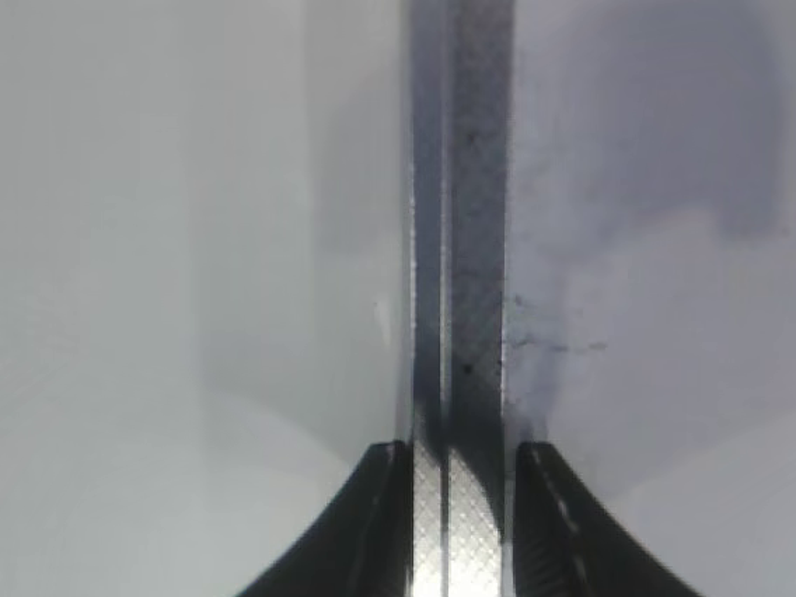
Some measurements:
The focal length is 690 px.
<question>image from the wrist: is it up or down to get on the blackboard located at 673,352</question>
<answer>up</answer>
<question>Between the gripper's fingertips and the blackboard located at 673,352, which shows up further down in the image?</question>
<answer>the gripper's fingertips</answer>
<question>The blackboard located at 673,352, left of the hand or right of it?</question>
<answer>right</answer>
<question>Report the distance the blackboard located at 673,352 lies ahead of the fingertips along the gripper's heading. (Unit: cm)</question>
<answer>1.2 cm</answer>
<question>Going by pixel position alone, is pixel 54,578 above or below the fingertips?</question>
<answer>below</answer>
